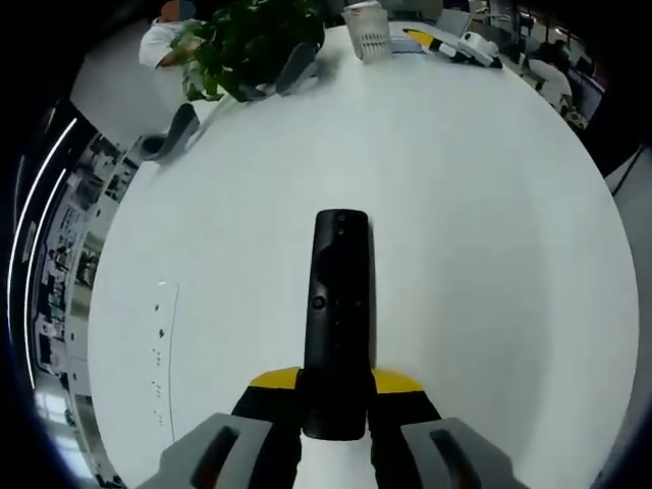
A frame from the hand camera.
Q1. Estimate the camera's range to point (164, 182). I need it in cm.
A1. 29.9 centimeters.

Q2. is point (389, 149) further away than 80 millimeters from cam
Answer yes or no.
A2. Yes.

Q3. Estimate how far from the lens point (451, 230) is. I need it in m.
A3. 0.139 meters.

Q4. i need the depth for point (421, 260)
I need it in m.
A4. 0.138 meters.

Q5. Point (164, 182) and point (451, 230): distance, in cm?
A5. 47.0 centimeters.

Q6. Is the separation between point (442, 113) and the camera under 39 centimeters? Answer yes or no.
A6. Yes.

